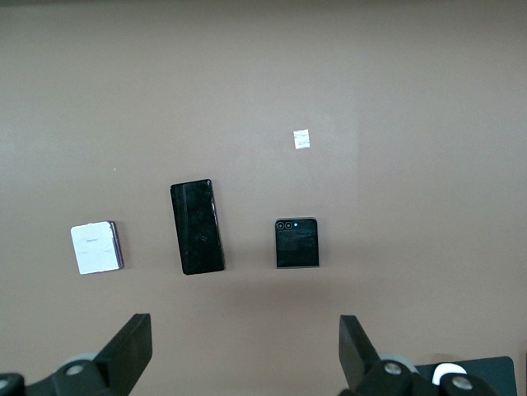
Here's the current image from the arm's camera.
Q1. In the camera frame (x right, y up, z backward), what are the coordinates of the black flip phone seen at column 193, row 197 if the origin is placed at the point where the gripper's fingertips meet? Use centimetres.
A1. (-11.3, 6.9, -37.7)

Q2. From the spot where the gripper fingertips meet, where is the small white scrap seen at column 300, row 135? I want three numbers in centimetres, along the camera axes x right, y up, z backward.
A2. (6.8, 17.1, -36.6)

